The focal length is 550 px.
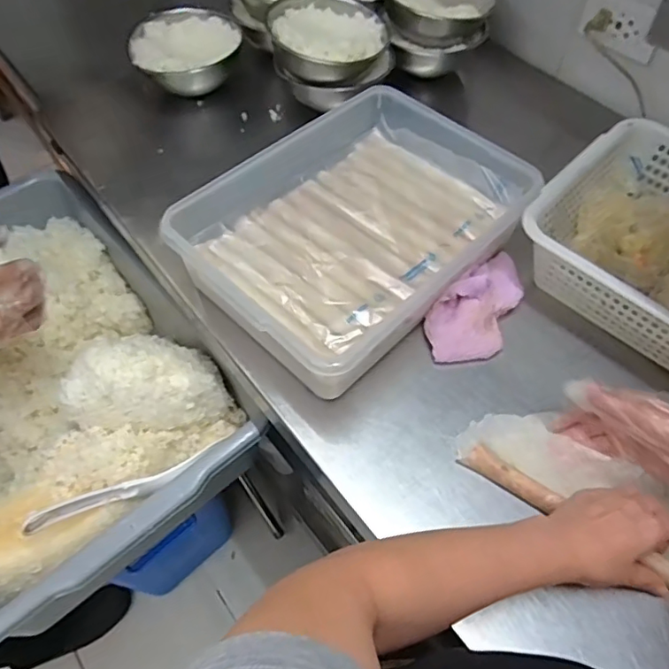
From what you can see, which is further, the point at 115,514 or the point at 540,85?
the point at 540,85

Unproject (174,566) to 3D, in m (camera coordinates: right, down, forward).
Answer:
(-0.327, 0.476, 1.121)

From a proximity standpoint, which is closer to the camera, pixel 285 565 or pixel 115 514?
pixel 115 514

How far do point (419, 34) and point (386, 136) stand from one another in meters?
0.19

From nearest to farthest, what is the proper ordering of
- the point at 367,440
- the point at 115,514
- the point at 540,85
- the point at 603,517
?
1. the point at 603,517
2. the point at 367,440
3. the point at 115,514
4. the point at 540,85

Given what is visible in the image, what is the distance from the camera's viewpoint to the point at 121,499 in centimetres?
62.4

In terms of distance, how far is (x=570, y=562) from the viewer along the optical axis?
417 mm

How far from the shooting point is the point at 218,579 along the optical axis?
124.0 centimetres

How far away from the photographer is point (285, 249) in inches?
24.30

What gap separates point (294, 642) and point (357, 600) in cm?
7.1

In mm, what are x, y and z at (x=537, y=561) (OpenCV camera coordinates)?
(151, 169, 408)

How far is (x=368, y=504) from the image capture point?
0.51 m

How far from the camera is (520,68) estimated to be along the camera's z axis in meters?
0.90

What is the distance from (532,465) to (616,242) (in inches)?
11.66

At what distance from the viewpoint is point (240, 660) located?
0.22 metres

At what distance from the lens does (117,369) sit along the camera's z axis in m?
0.63

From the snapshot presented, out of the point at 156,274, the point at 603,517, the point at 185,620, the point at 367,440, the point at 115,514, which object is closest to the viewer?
the point at 603,517

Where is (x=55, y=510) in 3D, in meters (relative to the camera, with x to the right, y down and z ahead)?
(-0.295, 0.186, 0.578)

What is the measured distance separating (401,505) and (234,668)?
1.043 feet

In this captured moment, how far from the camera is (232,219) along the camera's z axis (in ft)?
2.06

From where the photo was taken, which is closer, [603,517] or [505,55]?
[603,517]

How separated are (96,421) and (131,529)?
0.15 m

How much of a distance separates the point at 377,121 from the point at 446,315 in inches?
11.31
